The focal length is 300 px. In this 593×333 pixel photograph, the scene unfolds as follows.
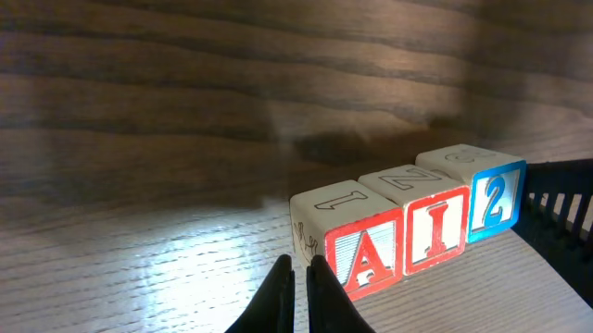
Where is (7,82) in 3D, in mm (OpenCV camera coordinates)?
(-74, -21, 76)

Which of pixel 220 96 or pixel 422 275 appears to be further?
pixel 422 275

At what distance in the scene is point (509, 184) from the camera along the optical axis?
11.8 centimetres

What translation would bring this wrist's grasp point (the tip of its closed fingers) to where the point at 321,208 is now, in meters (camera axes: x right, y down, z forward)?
(0.009, -0.020, 0.007)

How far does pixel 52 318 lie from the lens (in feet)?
0.31

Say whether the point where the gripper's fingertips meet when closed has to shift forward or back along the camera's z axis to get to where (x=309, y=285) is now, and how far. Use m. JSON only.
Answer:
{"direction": "back", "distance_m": 0.017}

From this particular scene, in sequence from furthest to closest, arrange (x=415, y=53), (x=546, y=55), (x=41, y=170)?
1. (x=546, y=55)
2. (x=415, y=53)
3. (x=41, y=170)

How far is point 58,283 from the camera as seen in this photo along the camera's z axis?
9.3 centimetres

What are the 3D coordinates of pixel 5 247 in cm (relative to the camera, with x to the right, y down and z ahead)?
(-8.4, 2.3, 8.5)

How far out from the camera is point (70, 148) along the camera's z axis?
0.09 metres

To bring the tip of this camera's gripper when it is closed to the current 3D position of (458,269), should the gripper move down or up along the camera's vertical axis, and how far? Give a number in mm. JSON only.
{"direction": "down", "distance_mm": 25}

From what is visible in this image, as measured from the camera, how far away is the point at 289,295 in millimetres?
81

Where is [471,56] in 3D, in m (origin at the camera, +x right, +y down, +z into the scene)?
(0.076, -0.048, 0.131)

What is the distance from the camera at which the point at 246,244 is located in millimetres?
114

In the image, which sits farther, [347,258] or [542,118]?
[542,118]

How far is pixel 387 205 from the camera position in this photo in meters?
0.10

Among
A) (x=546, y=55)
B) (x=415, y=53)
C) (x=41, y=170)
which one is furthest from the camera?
(x=546, y=55)

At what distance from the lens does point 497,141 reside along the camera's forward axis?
0.501 ft

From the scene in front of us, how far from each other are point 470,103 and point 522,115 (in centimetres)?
4.0

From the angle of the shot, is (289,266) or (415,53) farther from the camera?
(415,53)

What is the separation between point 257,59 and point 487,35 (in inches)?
4.16

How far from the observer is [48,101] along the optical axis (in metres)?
0.08

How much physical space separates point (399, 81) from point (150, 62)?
9.0cm

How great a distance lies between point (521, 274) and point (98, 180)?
243 millimetres

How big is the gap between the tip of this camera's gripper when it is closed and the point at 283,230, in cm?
2.5

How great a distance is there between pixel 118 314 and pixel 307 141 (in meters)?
0.09

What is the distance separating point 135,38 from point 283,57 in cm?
4.4
